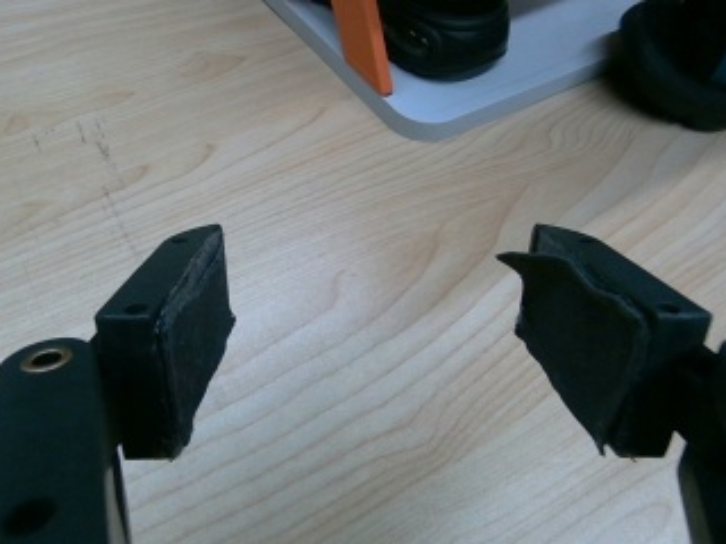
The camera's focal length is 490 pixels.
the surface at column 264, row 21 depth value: 12 inches
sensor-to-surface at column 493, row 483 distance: 6 inches
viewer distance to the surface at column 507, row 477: 6 inches
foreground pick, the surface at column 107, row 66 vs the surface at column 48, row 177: The surface at column 48, row 177
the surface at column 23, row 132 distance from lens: 9 inches
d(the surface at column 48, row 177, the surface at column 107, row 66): 3 inches
